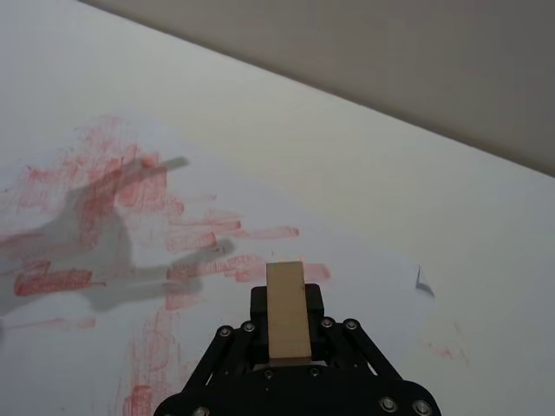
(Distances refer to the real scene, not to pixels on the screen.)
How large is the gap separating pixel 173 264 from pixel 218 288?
35 millimetres

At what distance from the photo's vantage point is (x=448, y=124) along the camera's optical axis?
32.0cm

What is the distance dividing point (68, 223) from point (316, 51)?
0.278 metres

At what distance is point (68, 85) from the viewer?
1.040ft

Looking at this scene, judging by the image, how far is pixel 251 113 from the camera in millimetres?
311

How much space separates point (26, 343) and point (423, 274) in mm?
248

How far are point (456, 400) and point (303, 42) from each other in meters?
0.332

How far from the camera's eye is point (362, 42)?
320 mm

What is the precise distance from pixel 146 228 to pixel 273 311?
0.445ft

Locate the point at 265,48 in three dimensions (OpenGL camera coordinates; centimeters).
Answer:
(-1.5, 17.8, -38.0)

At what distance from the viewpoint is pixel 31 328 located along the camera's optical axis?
0.658ft

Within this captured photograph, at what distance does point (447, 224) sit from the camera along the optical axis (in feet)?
0.825

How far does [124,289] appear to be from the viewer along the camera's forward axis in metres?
0.215

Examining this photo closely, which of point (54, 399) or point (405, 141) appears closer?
point (54, 399)

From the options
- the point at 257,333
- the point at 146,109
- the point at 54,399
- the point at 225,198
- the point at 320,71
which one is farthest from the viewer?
the point at 320,71

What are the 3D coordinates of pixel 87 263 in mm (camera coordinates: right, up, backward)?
(-127, -37, -223)

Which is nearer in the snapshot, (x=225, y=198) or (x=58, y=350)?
(x=58, y=350)

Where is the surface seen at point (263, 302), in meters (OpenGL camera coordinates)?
(-0.007, -0.043, -0.154)

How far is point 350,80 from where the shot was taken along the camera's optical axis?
349 mm

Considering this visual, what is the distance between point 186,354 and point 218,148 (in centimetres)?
16.1

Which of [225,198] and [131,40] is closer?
[225,198]

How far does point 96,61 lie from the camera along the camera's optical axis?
34.2 cm

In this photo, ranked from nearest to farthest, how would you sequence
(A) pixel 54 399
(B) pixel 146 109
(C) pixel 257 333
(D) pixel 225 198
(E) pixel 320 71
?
(C) pixel 257 333 → (A) pixel 54 399 → (D) pixel 225 198 → (B) pixel 146 109 → (E) pixel 320 71
